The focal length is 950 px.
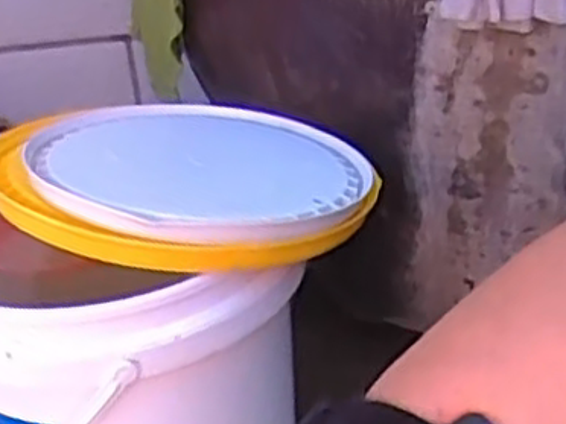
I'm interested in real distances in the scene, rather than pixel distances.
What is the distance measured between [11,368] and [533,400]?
1.487 ft

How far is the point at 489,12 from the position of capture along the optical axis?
71.0 cm

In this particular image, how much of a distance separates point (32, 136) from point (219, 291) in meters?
0.222

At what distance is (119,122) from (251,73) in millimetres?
139

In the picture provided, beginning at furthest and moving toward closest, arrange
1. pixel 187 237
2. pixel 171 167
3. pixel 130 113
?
pixel 130 113
pixel 171 167
pixel 187 237

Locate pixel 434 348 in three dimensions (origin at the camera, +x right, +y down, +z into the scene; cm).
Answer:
(4.2, 3.8, 26.9)

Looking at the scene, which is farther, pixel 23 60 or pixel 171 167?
pixel 23 60

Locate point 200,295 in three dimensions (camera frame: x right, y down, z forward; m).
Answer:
(-0.055, 0.056, 0.634)

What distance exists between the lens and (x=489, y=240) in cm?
92.5

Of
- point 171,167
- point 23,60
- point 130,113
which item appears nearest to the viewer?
point 171,167

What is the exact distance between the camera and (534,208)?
2.927ft

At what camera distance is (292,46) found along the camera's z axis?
2.638 ft

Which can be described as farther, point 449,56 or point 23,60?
point 23,60

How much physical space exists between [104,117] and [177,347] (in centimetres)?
24.3

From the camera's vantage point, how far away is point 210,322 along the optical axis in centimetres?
64.5

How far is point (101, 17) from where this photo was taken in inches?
54.45

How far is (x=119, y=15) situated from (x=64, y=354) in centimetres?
85.5

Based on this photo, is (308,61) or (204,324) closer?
(204,324)

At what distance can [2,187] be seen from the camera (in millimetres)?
680

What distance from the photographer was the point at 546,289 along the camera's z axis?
26.5 cm

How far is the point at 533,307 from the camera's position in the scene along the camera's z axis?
26.2 cm

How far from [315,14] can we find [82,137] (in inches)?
8.31

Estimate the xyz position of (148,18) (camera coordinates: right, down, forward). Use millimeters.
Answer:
(-128, -184, 898)
